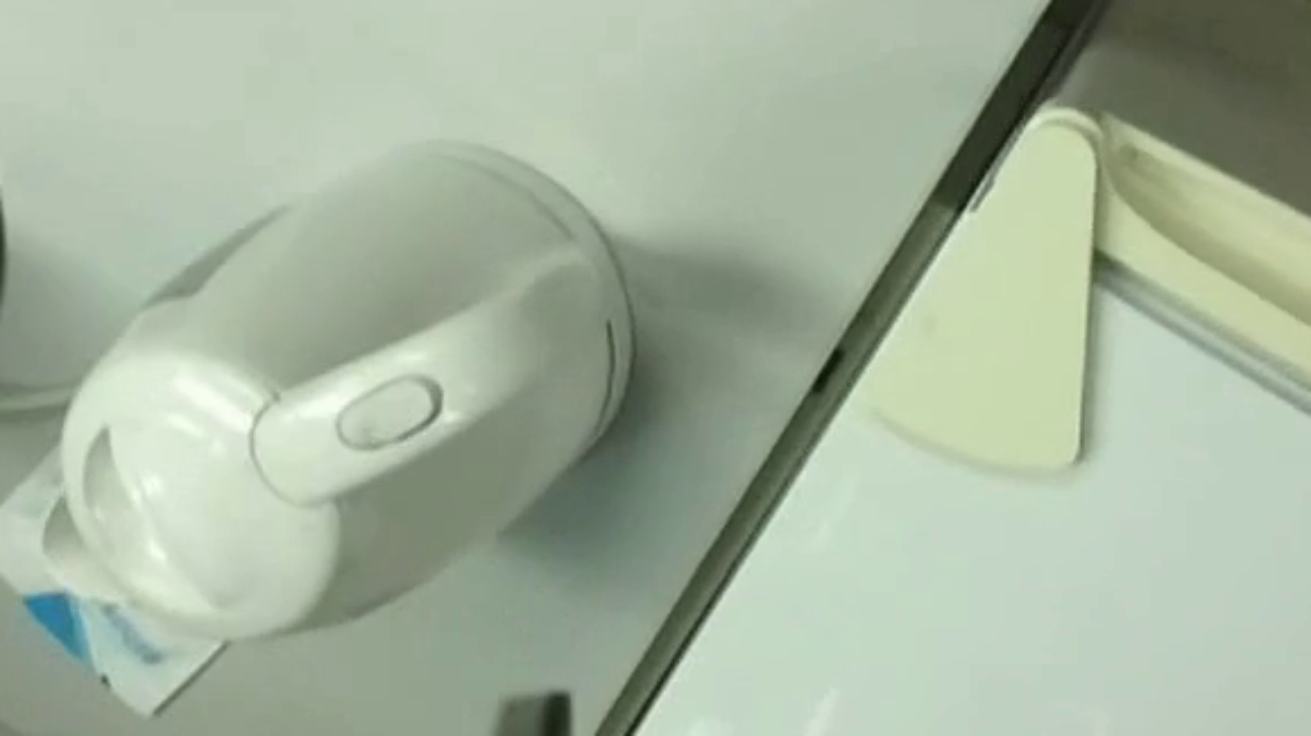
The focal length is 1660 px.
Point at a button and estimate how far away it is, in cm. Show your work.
Position in the image: (399, 406)
Edge pixels: (339, 436), (439, 392)
Span in pixels = √((439 - 339)² + (436 - 392)²) = 109 px
Actual span ≈ 4.1 cm
Depth = focal length × actual span / span in pixels = 1660 × 4.1 / 109 = 62.4 cm
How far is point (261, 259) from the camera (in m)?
0.635
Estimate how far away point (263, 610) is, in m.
0.629
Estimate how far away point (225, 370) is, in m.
0.580
